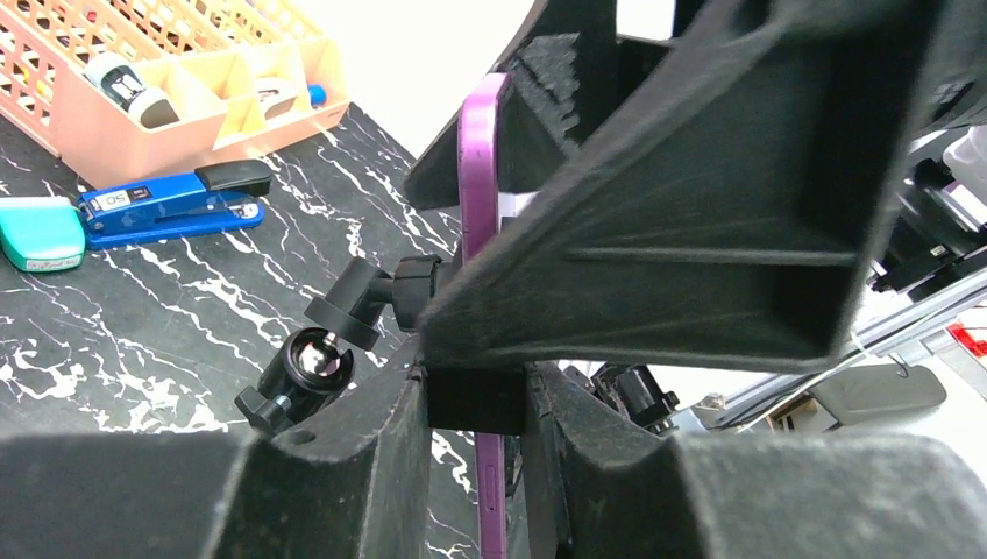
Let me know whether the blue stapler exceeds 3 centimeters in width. Yes
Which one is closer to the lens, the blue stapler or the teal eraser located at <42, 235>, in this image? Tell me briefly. Closer: the teal eraser
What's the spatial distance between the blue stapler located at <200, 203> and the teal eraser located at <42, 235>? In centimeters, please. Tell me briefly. Somewhere around 10.8 centimeters.
